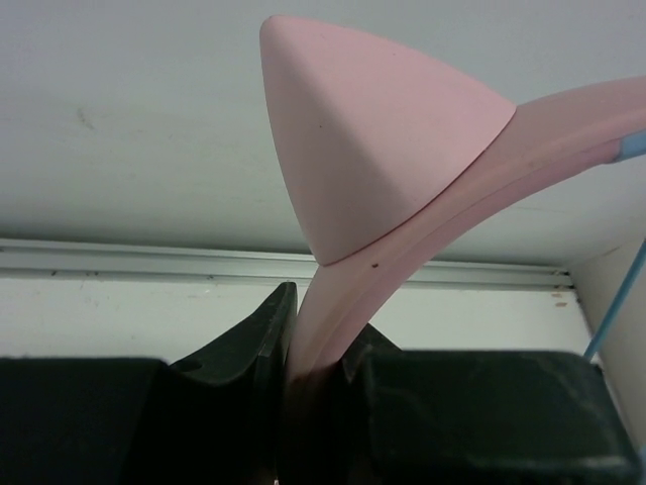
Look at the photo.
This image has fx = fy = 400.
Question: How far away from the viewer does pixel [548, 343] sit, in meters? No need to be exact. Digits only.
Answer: 0.70

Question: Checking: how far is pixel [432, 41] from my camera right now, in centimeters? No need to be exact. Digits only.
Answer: 34

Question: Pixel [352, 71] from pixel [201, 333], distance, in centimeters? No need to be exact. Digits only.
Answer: 49

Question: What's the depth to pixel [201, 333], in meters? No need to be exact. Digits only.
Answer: 0.51

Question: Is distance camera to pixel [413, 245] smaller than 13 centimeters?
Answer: yes

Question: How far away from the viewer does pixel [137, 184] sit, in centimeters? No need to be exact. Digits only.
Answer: 46

